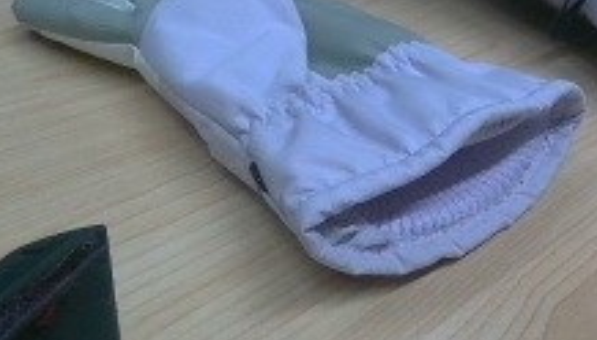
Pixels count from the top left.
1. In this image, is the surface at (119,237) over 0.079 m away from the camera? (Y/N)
Y.
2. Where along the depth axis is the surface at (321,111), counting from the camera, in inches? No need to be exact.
7 in.
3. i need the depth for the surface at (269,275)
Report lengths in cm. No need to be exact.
17 cm.
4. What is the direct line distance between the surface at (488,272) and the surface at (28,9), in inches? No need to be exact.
9 in.
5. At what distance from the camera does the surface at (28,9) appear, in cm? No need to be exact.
28 cm.
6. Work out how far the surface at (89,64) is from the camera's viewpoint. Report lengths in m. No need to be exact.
0.28 m.
